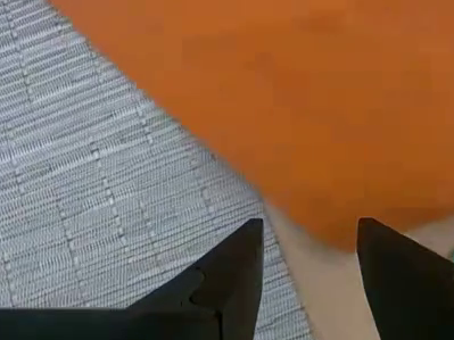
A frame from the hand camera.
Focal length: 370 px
The distance from the fingertips to the cloth seen at (74, 199) is 10 centimeters.
